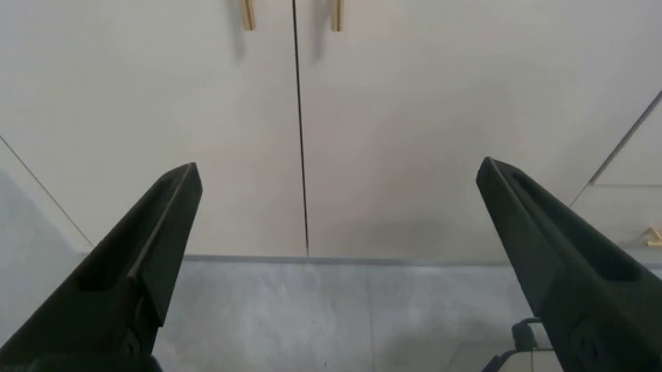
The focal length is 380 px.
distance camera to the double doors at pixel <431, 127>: 44.8 cm
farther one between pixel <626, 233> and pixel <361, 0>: pixel <626, 233>
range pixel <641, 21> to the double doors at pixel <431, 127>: 20.4 cm
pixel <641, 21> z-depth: 35.9 cm
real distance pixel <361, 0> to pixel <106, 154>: 35.4 cm
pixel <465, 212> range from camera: 58.1 cm
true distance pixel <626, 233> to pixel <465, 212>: 28.0 cm
